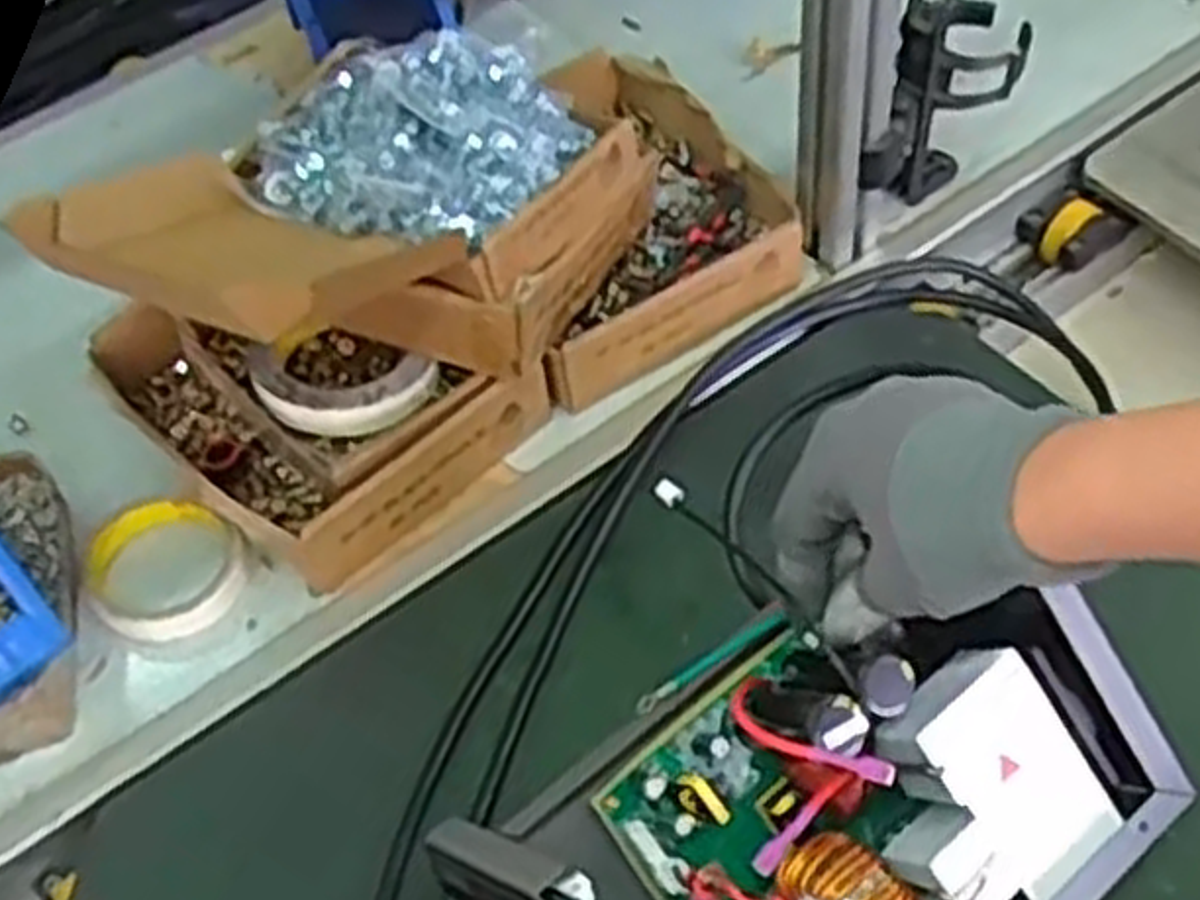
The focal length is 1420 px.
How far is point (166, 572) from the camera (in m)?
0.778
